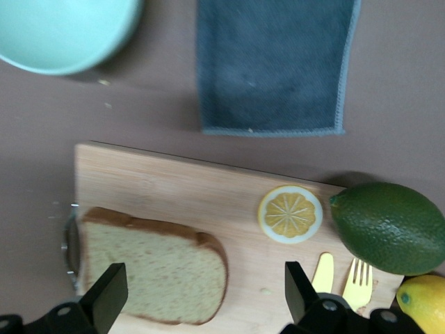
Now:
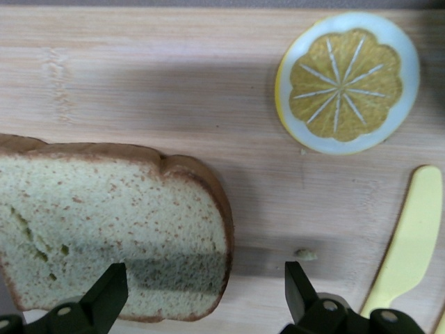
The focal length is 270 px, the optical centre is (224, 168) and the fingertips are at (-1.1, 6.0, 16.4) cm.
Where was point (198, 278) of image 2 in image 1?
[206, 300]
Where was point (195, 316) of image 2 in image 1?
[200, 322]
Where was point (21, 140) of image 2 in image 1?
[119, 215]
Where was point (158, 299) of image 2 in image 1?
[180, 310]
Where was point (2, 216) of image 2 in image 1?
[100, 256]
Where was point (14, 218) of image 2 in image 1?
[106, 258]
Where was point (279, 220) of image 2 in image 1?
[253, 271]
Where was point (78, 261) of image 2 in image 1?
[138, 285]
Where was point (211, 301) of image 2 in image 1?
[211, 313]
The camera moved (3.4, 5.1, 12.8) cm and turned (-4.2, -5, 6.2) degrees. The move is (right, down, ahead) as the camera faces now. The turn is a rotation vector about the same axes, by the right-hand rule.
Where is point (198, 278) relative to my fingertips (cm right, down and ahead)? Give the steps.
Same point in image 1: (206, 300)
Lens distortion: small
Corrected for the turn = (206, 300) rotated by (4.2, 5, -6.2) degrees = (243, 276)
Parallax in x = 243 - 198 = 45 px
Pixels from centre = 243 - 224 = 19 px
Depth = (focal length * move right - pixels from centre * move ahead) / parallax = (270 * 3.4 - 19 * 12.8) / 45 = (918 - 243.2) / 45 = 674.8 / 45 = 15.0 cm
Right of the camera = (x - centre x) * depth / focal length = (198 - 224) * 15.0 / 270 = -1.4 cm
Down from the camera = (y - centre y) * depth / focal length = (278 - 168) * 15.0 / 270 = 6.1 cm
Offset = (right, down, depth) - fingertips = (-1.4, 6.1, 15.0) - (-1.1, 6.0, 16.4) = (-0.3, 0.1, -1.4) cm
Between the fingers? yes
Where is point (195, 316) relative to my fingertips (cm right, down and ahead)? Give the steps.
Same point in image 1: (200, 322)
Lens distortion: small
Corrected for the turn = (200, 322) rotated by (4.2, 5, -6.2) degrees = (239, 297)
Parallax in x = 239 - 195 = 44 px
Pixels from centre = 239 - 224 = 15 px
Depth = (focal length * move right - pixels from centre * move ahead) / parallax = (270 * 3.4 - 15 * 12.8) / 44 = (918 - 192) / 44 = 726 / 44 = 16.5 cm
Right of the camera = (x - centre x) * depth / focal length = (195 - 224) * 16.5 / 270 = -1.8 cm
Down from the camera = (y - centre y) * depth / focal length = (316 - 168) * 16.5 / 270 = 9.0 cm
Offset = (right, down, depth) - fingertips = (-1.8, 9.0, 16.5) - (-1.1, 6.0, 16.4) = (-0.7, 3.0, 0.1) cm
Between the fingers? no
